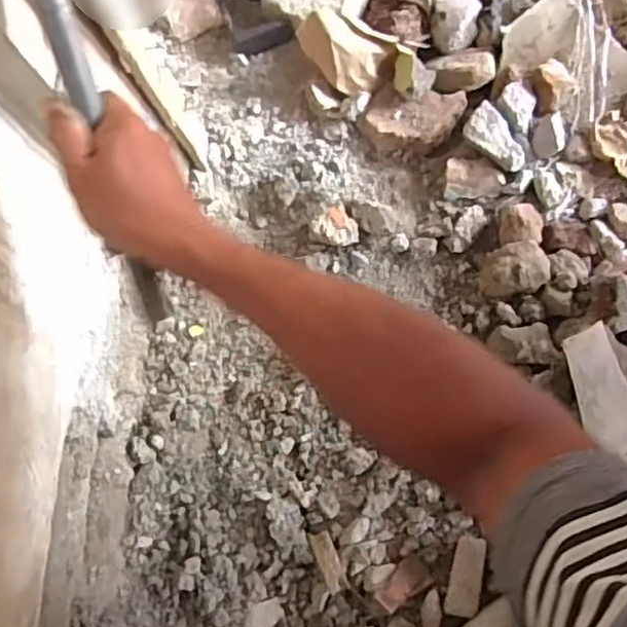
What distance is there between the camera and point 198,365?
2.406 feet

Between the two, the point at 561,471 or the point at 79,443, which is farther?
the point at 79,443

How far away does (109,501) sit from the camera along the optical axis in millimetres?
684

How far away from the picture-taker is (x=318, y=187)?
0.757m

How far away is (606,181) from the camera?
730 millimetres

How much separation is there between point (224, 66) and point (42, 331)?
0.432 m

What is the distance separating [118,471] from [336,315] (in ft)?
1.343

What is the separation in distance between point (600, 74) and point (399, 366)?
0.572 meters

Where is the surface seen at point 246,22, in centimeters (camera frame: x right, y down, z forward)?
(-8.1, -36.3, 86.1)

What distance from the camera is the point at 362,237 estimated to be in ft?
2.434

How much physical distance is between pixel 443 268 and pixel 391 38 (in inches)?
10.92

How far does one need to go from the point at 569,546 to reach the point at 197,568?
49.1 centimetres

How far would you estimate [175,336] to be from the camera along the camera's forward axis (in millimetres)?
736

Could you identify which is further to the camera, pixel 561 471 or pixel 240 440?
pixel 240 440

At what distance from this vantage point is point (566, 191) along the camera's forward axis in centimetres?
73.0

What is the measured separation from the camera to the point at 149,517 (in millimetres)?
697

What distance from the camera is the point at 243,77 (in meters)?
0.842

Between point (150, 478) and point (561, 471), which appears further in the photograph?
point (150, 478)

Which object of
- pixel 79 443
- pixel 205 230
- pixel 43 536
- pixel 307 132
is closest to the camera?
pixel 205 230

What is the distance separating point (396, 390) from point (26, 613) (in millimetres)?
377

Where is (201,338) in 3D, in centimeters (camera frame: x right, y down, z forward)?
(-11.6, 2.7, 73.7)

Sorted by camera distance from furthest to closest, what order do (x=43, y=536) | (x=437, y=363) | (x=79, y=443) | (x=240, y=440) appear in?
(x=240, y=440) → (x=79, y=443) → (x=43, y=536) → (x=437, y=363)

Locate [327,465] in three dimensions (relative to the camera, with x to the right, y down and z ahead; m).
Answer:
(0.016, 0.157, 0.703)
